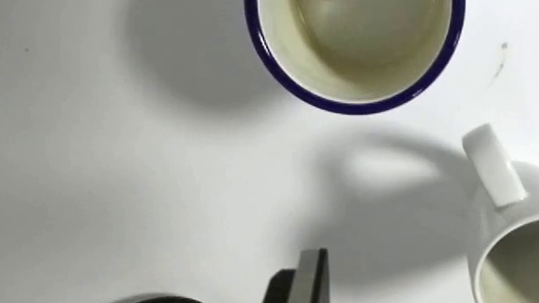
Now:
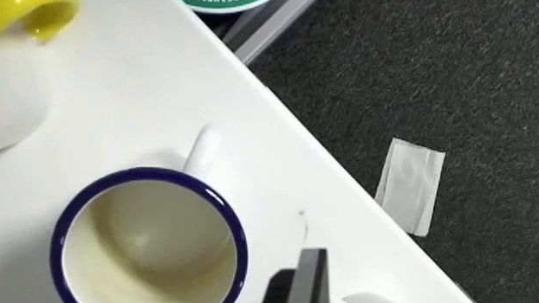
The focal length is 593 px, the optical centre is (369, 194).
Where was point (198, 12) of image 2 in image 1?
out of view
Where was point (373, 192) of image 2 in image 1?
hidden
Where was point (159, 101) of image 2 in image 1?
out of view
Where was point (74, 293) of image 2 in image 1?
[261, 14]
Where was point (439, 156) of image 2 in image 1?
out of view
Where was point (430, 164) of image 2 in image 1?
out of view
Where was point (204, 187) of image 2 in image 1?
out of view
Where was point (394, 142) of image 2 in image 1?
out of view
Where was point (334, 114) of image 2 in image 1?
hidden
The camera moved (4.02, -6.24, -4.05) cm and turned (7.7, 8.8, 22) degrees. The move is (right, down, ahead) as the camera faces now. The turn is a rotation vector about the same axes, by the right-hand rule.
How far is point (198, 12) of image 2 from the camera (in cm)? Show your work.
Match in image 1: out of view, so can't triangulate
Depth ≈ 46.1 cm
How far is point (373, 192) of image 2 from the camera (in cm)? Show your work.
Match in image 1: hidden, so can't triangulate
Depth ≈ 135.5 cm
